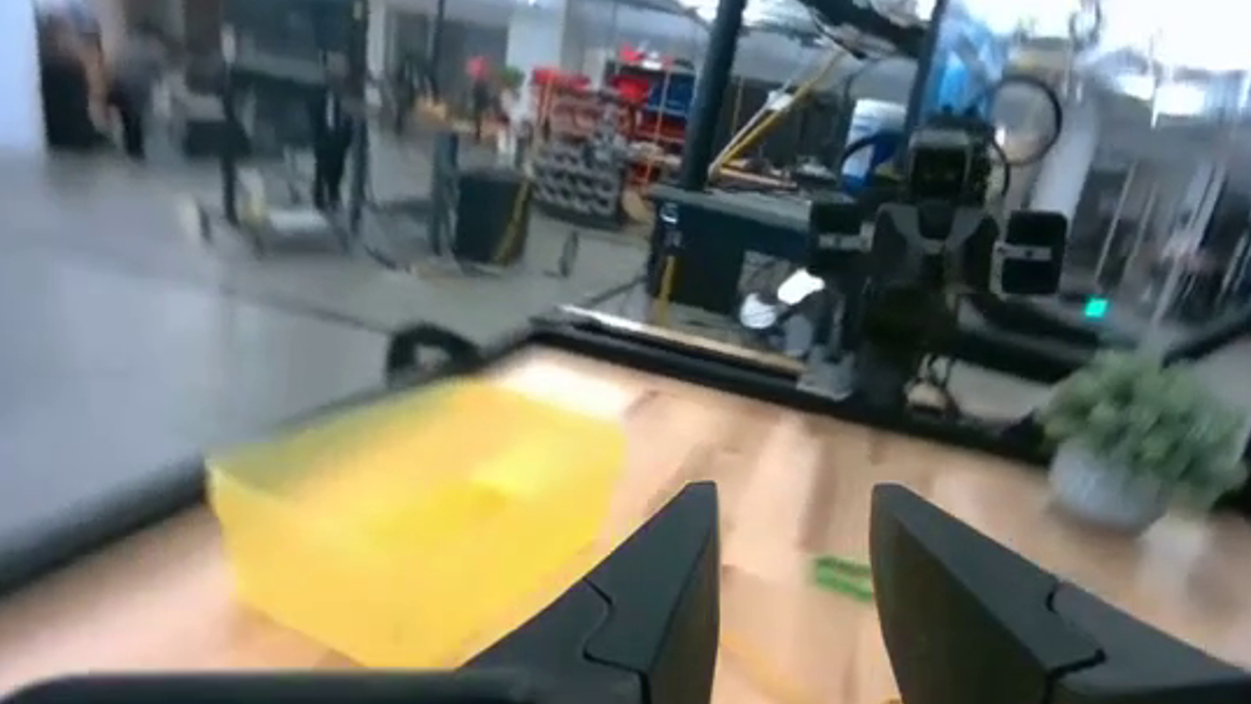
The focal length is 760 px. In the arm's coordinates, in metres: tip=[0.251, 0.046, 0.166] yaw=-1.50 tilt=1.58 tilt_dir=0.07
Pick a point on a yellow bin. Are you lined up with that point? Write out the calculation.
Yellow bin: pixel (404, 514)
Where the gripper would land, going straight down: below the picture
Gap right in the picture: about -0.138 m
Gap up in the picture: about 0.225 m
Picture right, in the arm's axes = (cos(yaw), sin(yaw)) = (cos(-1.50), sin(-1.50)) = (0.071, -0.997)
Picture up, in the arm's axes = (-sin(yaw), cos(yaw)) = (0.997, 0.071)
Move = gap right * picture right + gap up * picture up = -0.138 * (0.071, -0.997) + 0.225 * (0.997, 0.071) = (0.215, 0.154) m
Target = tip + move = (0.251, 0.046) + (0.215, 0.154) = (0.466, 0.200) m
Distance to move = sqrt(0.215^2 + 0.154^2) = 0.264 m
Lined up (within 0.02 m)? 0.264 >= 0.02, so no
